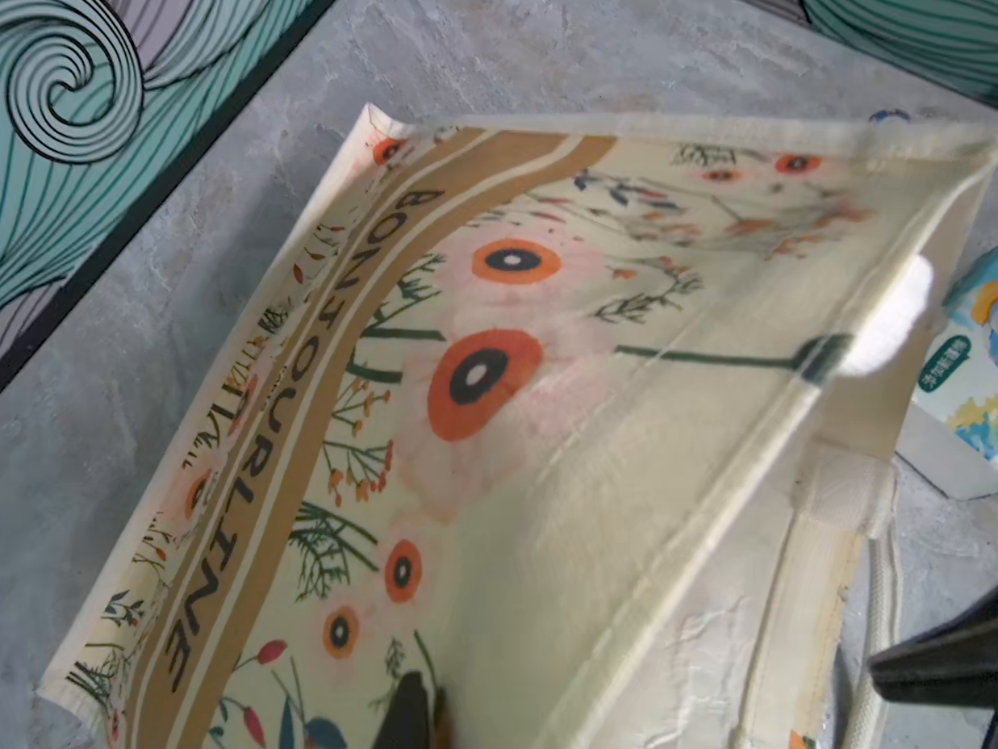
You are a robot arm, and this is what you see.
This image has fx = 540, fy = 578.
Would you say the canvas bag at (518,378) is less than 4 inches from the gripper's fingertips? Yes or no?
=> yes
